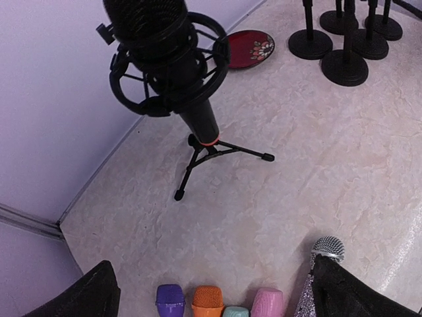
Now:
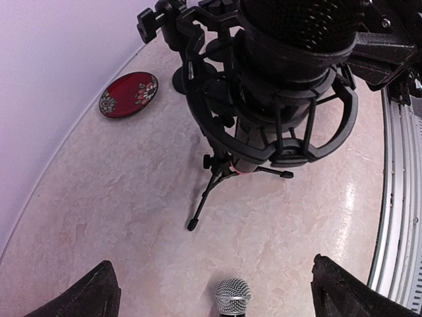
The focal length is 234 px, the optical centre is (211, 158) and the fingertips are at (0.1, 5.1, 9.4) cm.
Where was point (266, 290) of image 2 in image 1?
[355, 257]
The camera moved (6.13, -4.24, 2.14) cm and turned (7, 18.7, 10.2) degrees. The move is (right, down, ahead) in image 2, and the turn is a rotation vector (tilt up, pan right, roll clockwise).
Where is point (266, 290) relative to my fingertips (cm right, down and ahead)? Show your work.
Same point in image 1: (355, 257)
Lens distortion: too large to triangulate
Estimated depth ≈ 30.6 cm
Right of the camera ≈ 8.2 cm
Down from the camera ≈ 19.7 cm
Offset = (right, down, depth) - fingertips = (8.2, 19.7, 30.6) - (0.1, 5.1, 9.4) = (8.1, 14.6, 21.2) cm
Between the fingers? no
